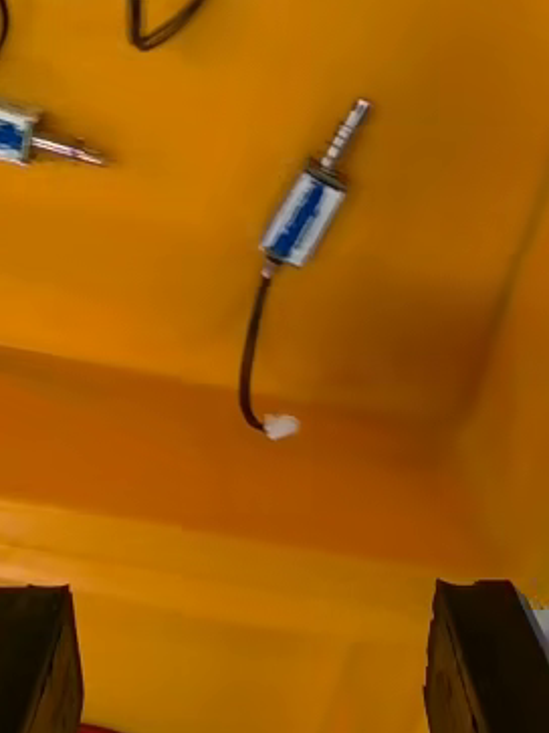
How far off is the surface at (x=148, y=33) from whoever took this picture? Reply in plain English.

0.214 m, roughly.

Guess how far the surface at (x=438, y=95) is from the lens. Reply in plain English.

Roughly 0.227 m from the viewpoint.

Depth to the surface at (x=342, y=75), please. Reply in plain English.

The camera is 0.223 m from the surface at (x=342, y=75).

Give me the range from the camera to the surface at (x=231, y=491). Reply in plain English.

About 0.240 m.

Report the depth value at the surface at (x=477, y=120). Reply in plain English.

Looks like 0.231 m.

Distance of the surface at (x=422, y=558) from the lens? Reply in plain English.

0.236 m or so.

